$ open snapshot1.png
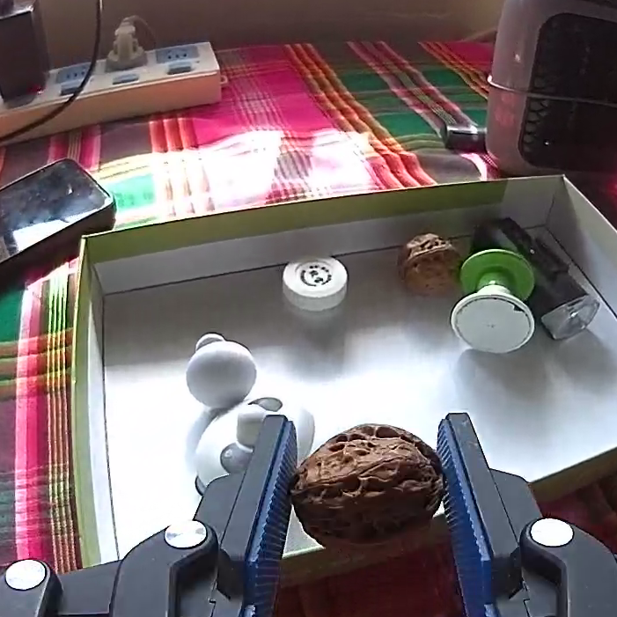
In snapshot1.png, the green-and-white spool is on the right.
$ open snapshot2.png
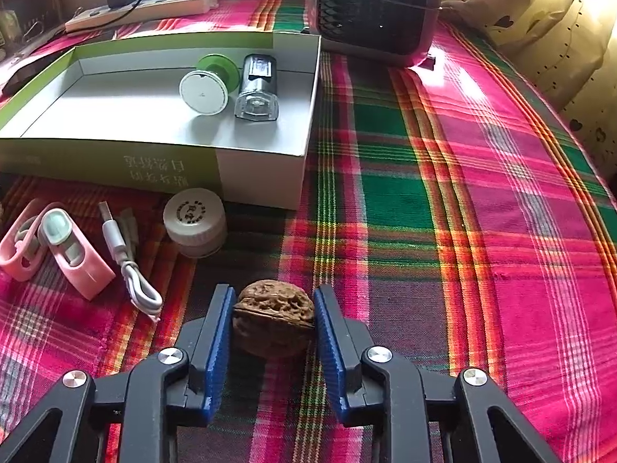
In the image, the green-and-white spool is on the left.
